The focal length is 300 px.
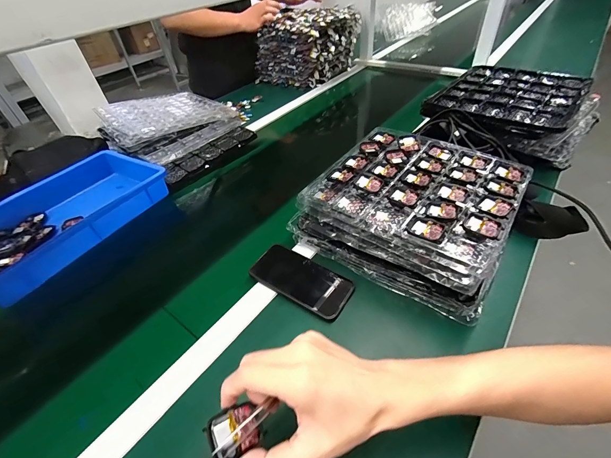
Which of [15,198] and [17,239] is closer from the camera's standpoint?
[17,239]

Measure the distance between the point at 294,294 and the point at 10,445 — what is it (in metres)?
0.38

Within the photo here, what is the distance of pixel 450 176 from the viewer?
1.589 ft

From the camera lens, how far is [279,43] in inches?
42.99

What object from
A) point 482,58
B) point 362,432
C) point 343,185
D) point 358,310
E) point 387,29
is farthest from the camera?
point 387,29

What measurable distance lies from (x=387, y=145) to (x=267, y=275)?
1.078 feet

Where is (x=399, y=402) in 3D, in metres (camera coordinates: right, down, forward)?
(0.082, 0.150, 0.261)

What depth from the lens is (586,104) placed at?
68.1 centimetres

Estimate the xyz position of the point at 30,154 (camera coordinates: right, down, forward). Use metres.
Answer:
(-0.633, -0.171, 0.697)

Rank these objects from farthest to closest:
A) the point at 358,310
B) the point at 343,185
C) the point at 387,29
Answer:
the point at 387,29
the point at 343,185
the point at 358,310

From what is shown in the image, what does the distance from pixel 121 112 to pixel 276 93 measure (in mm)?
566

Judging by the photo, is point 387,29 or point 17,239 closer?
point 17,239

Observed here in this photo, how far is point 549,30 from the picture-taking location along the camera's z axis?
6.682 ft

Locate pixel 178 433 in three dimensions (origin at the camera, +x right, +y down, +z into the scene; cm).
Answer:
(-15.7, 25.3, 37.3)

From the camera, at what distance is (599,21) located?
67.09 inches

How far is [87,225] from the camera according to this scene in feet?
1.86

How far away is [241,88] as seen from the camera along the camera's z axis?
1.23 meters

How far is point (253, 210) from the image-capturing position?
1.51m

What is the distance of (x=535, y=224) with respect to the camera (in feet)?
1.67

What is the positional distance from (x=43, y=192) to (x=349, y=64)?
112.9cm

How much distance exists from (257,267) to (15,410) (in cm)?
80.9

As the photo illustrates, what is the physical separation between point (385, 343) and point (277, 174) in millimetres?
1305

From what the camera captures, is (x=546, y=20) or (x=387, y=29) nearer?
(x=387, y=29)
